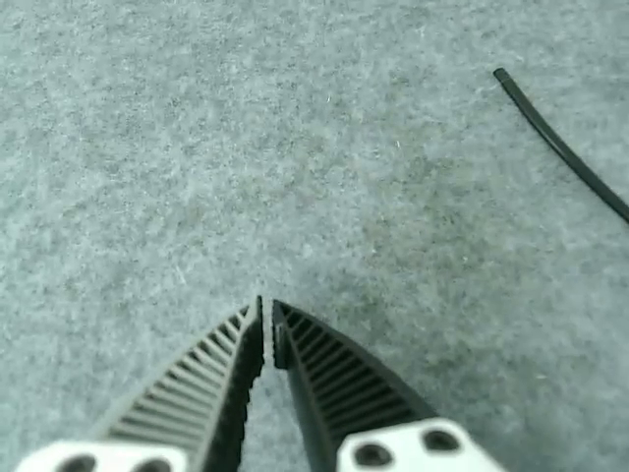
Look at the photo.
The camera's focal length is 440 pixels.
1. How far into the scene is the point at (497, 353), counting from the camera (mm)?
151 mm.
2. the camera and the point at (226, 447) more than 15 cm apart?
No.
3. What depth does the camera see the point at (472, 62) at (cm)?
20.6 cm.
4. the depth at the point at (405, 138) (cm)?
19.2 cm.
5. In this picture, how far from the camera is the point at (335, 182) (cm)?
18.7 cm.
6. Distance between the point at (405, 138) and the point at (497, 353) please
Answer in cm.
9.5 cm.
